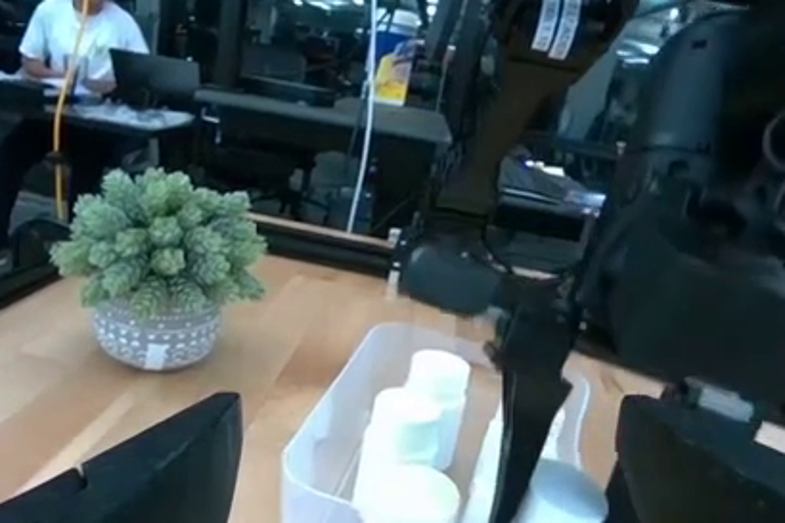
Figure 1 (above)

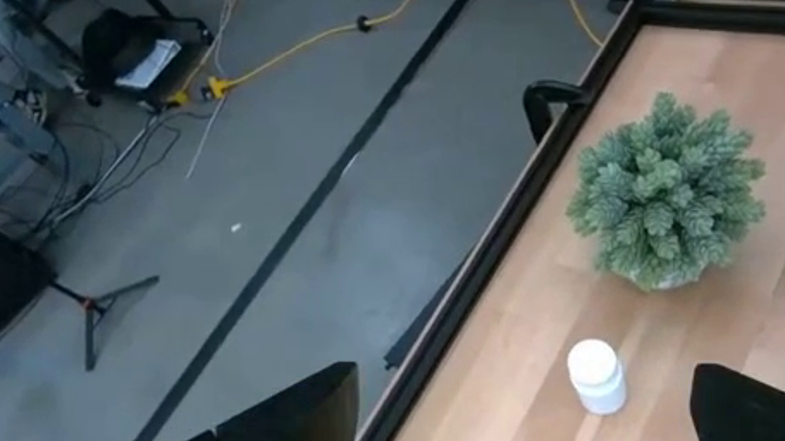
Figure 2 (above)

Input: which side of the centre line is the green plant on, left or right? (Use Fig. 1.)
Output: left
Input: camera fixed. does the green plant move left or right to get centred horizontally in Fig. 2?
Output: left
